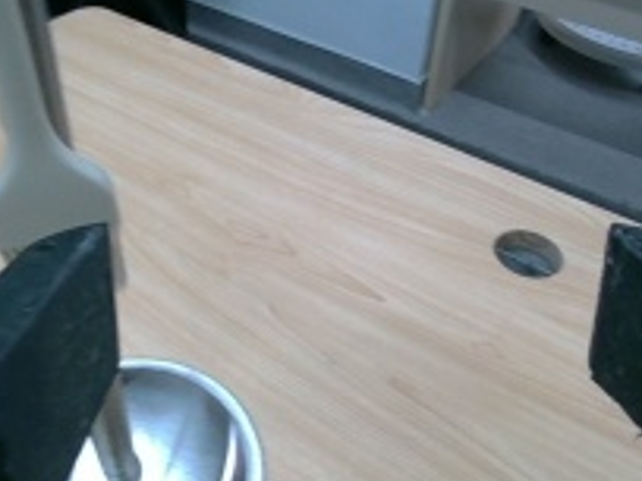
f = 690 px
- From where this photo was taken, how far away is the spot at pixel x=423, y=435?
- 15.3 in
- What's the depth of the spot at pixel x=177, y=61 in this frame?
- 26.5 in
- Depth of the spot at pixel x=542, y=190 from the viewer?
- 22.1 in
- which is deeper the spot at pixel x=140, y=130 or the spot at pixel x=416, y=341
- the spot at pixel x=140, y=130
